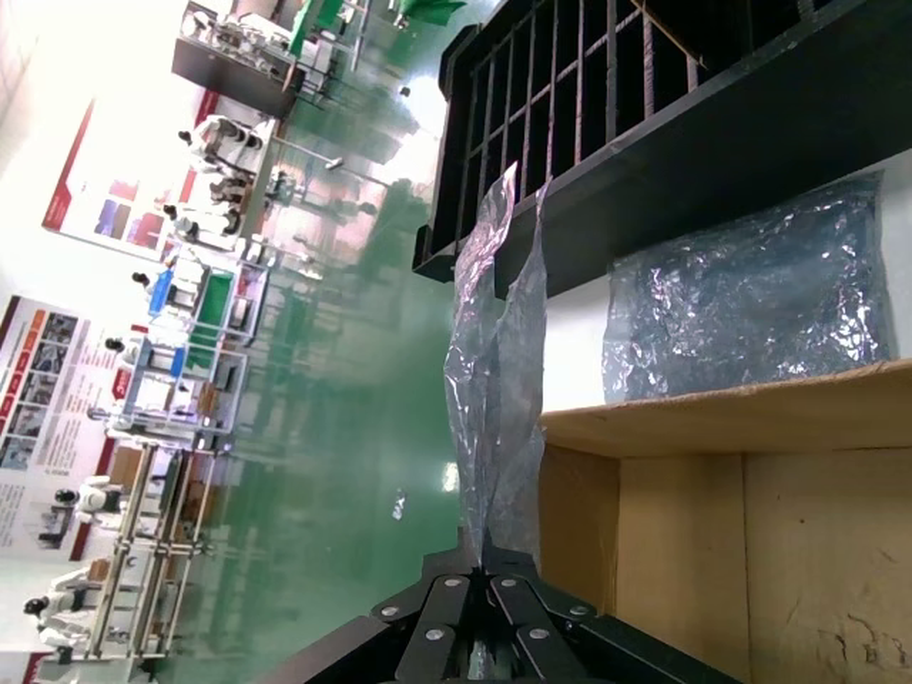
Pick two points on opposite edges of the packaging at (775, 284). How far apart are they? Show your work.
Real size ≈ 21.9 cm
Endpoints: (609, 308), (883, 270)
Size in pixels = √((883 - 609)² + (308 - 270)²) = 277 px
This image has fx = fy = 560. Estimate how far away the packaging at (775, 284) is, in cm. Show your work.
Depth = focal length · real size / size in pixels = 560 · 21.9 / 277 = 44.3 cm
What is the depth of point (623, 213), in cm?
48.4
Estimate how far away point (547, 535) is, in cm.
46.0
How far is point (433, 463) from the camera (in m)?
2.50
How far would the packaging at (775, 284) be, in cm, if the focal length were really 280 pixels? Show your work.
Depth = focal length · real size / size in pixels = 280 · 21.9 / 277 = 22.1 cm
